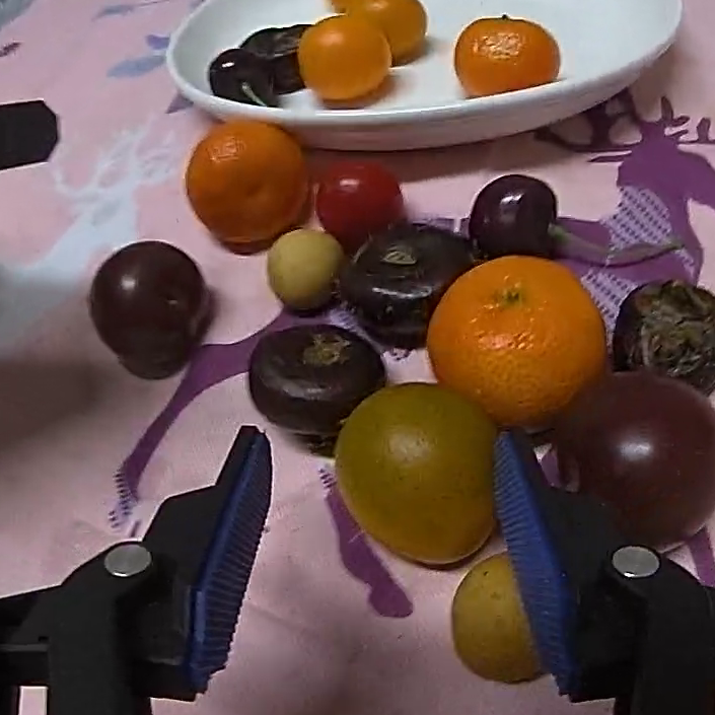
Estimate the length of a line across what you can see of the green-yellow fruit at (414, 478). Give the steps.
True size ~ 4.0 cm
Endpoints: (414, 563), (416, 382)
Apparent size = sqrt((416 - 414)**2 + (563 - 382)**2) = 181 px
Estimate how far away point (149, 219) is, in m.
0.248
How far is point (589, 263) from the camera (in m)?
0.191
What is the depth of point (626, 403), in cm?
11.9
